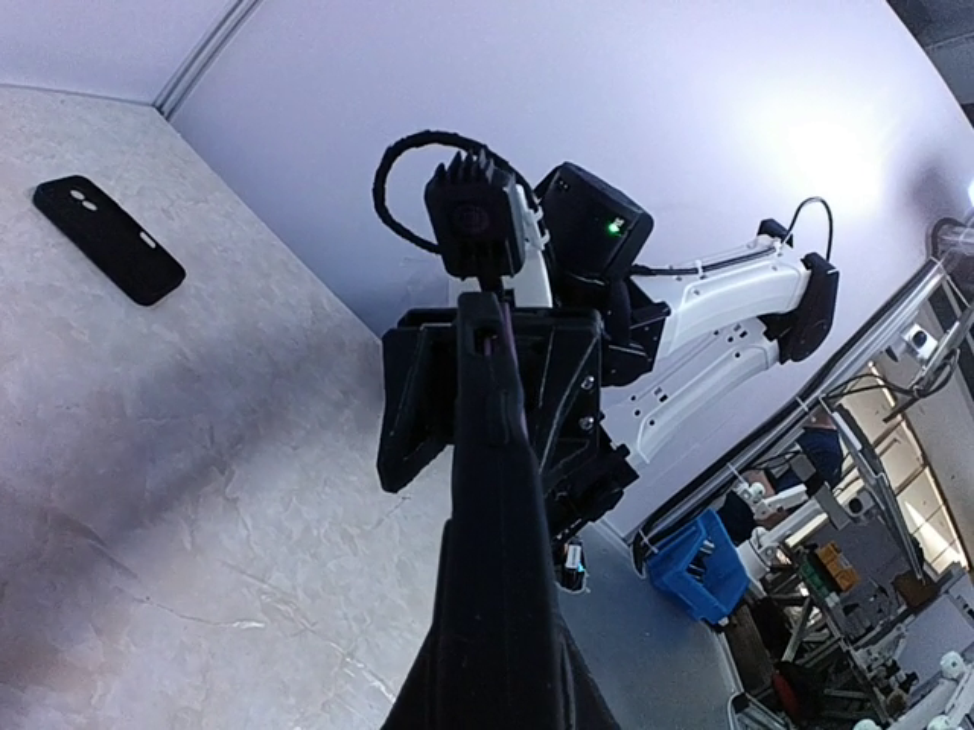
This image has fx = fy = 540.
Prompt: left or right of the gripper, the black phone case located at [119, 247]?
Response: Left

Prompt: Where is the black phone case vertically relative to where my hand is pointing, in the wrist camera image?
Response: 1.5 centimetres up

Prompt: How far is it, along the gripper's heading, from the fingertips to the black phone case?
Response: Approximately 30.8 centimetres

